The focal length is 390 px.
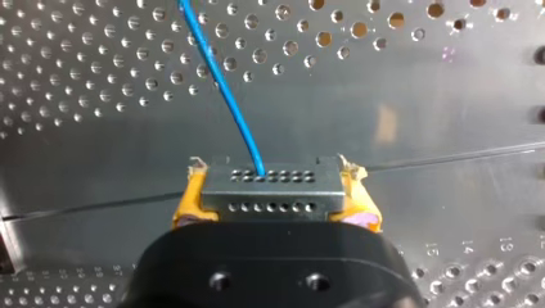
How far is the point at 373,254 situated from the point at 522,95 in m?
0.189

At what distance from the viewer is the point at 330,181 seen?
0.117m

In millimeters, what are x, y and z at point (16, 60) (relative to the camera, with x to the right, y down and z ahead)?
(-212, -85, 318)

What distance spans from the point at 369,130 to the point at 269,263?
18.4cm

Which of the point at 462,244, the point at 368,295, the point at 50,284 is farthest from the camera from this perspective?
the point at 50,284

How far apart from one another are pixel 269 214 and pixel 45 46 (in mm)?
283

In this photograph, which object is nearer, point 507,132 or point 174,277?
point 174,277

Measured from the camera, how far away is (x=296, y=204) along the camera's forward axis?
0.114 meters

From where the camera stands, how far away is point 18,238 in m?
0.365

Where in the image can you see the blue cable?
[221, 84]

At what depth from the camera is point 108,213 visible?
32.6 cm

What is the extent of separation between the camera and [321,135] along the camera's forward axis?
0.839 feet

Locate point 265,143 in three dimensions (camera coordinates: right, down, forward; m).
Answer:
(-0.006, -0.015, 0.269)

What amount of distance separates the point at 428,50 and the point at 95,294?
33.6 cm

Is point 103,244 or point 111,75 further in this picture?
point 103,244

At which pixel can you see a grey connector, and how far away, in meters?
[270,180], 0.118 meters

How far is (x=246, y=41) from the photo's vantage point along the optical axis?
256 millimetres

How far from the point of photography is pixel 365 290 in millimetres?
72

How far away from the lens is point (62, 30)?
298 mm
